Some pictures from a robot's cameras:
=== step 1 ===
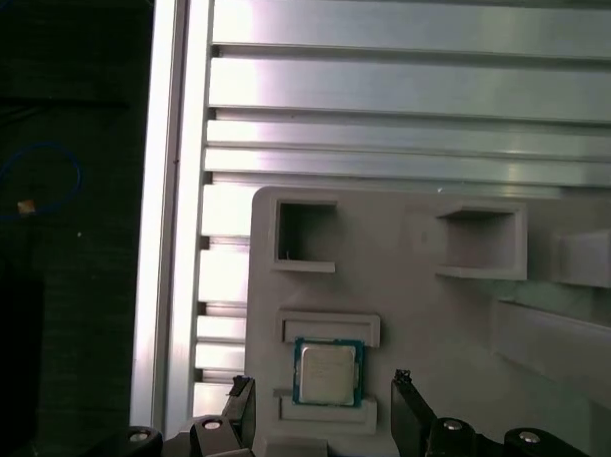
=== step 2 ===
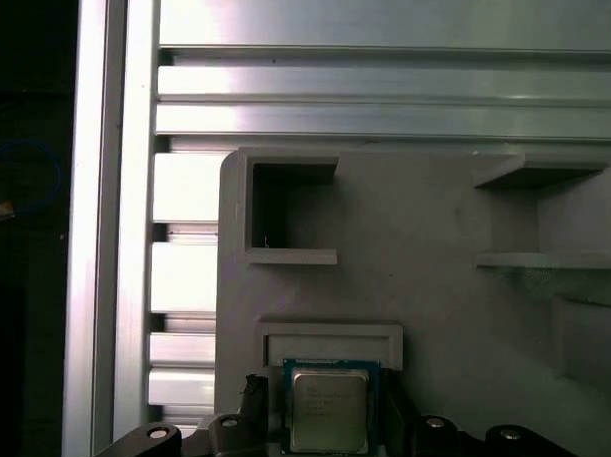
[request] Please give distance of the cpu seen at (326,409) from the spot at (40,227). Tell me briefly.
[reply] Just about 114.2 centimeters.
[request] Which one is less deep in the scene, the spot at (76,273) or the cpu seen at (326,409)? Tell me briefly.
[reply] Closer: the cpu seen at (326,409)
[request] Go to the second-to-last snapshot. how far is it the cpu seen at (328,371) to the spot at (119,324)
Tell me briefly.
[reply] Close to 102.6 centimeters.
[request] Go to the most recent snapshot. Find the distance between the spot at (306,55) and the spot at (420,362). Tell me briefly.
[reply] roughly 14.5 centimeters
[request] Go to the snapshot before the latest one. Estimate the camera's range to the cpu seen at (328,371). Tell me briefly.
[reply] About 21.4 centimeters.
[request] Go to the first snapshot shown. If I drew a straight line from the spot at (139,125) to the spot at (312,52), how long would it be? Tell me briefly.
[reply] roughly 100.2 centimeters
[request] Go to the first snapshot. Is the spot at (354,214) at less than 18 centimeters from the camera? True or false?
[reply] False.
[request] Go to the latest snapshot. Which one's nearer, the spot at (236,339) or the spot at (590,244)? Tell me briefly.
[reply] The spot at (590,244) is closer to the camera.
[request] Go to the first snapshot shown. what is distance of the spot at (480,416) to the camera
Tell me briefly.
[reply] Somewhere near 22.6 centimeters.
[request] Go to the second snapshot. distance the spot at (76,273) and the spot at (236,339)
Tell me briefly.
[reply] The distance is about 7.8 centimeters.
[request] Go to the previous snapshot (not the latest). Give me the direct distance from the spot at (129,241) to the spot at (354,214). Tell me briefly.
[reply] My estimate is 100.3 centimeters.
